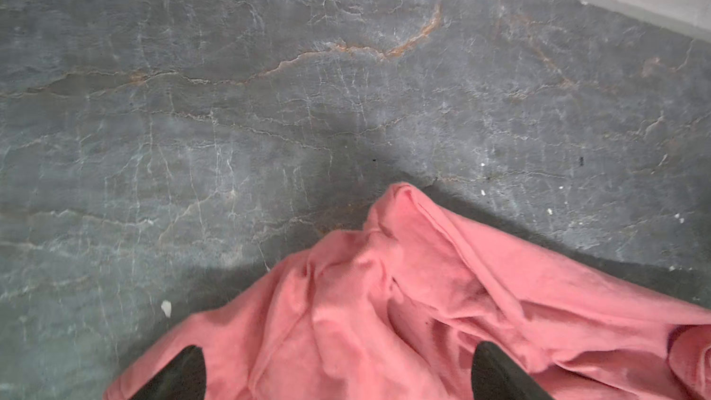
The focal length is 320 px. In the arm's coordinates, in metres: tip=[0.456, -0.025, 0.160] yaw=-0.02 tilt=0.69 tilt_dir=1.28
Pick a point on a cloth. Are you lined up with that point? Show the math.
Cloth: pixel (339, 350)
Going straight down, the gripper lands at: (299, 305)
Gap right in the picture ≈ 0.022 m
Gap up in the picture ≈ -0.022 m
Picture right, in the arm's axes = (cos(yaw), sin(yaw)) = (cos(-0.02), sin(-0.02)) = (1.000, -0.020)
Picture up, in the arm's axes = (-sin(yaw), cos(yaw)) = (0.020, 1.000)
Move = gap right * picture right + gap up * picture up = 0.022 * (1.000, -0.020) + (-0.022) * (0.020, 1.000) = (0.022, -0.022) m
Target = tip + move = (0.456, -0.025) + (0.022, -0.022) = (0.478, -0.047) m
Distance to move = sqrt(0.022^2 + (-0.022)^2) = 0.031 m
Lined up (within 0.02 m)? 0.031 >= 0.02, so no
